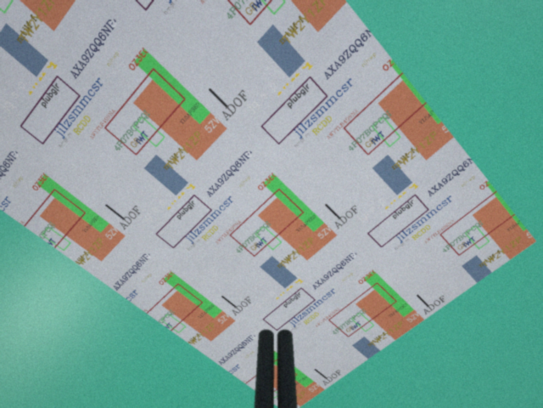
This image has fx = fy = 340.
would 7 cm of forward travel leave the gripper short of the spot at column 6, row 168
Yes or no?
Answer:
yes
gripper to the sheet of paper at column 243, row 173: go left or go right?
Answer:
left
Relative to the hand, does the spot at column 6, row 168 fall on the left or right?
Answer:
left
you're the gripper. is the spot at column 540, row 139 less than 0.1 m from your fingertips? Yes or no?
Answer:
no
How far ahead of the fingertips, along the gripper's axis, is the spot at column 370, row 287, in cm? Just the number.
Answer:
11
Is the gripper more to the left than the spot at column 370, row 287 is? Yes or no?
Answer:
yes
